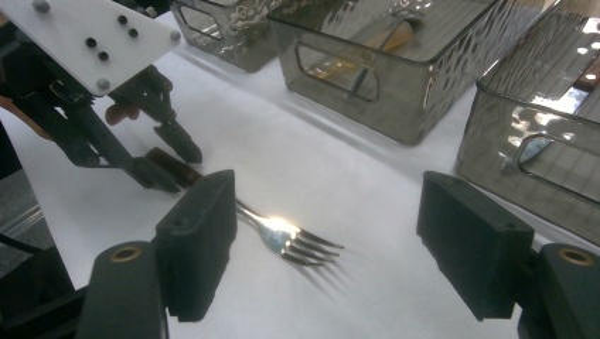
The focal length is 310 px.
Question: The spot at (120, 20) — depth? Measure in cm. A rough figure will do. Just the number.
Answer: 16

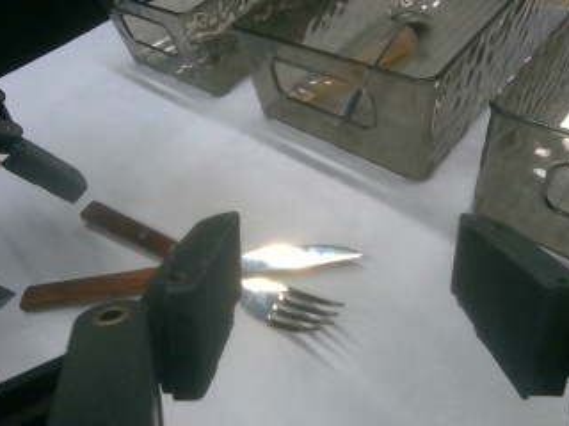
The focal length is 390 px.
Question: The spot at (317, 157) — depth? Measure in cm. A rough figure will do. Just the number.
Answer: 28

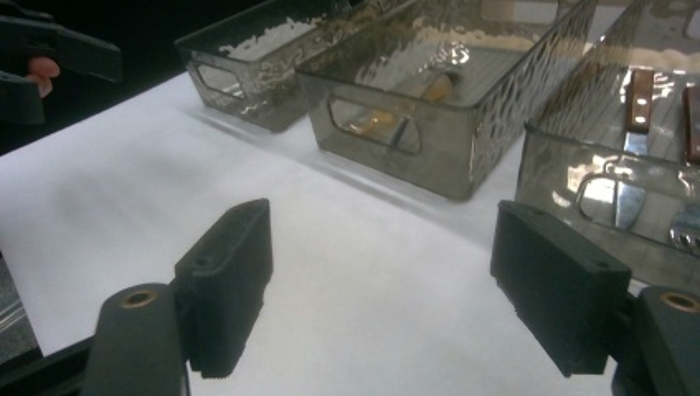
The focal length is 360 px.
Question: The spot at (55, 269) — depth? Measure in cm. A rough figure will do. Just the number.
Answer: 27

